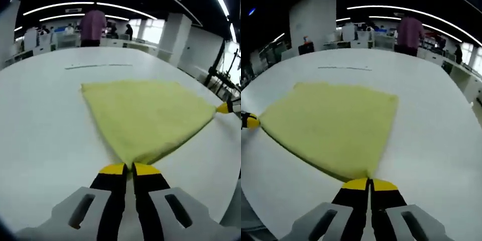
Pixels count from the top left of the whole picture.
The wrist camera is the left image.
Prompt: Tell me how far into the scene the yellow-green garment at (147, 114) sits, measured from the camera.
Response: It's roughly 19.3 centimetres from the lens.

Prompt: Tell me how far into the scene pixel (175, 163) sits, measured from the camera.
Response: It's roughly 13.5 centimetres from the lens.

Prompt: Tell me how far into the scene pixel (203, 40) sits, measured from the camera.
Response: It's roughly 257.2 centimetres from the lens.

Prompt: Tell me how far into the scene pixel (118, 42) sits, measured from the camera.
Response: It's roughly 207.6 centimetres from the lens.

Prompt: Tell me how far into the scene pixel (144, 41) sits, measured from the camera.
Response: It's roughly 376.2 centimetres from the lens.

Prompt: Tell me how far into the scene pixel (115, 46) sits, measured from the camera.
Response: It's roughly 211.7 centimetres from the lens.

